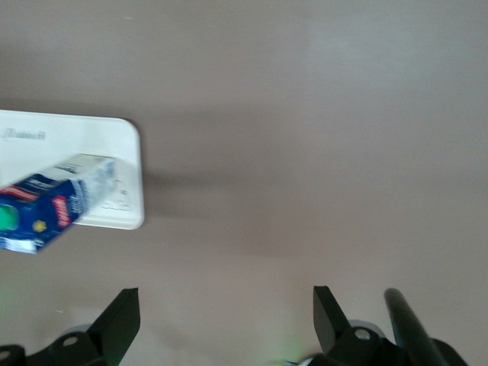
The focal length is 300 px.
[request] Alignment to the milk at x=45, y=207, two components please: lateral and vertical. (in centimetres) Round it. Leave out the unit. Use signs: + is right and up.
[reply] -26, 0
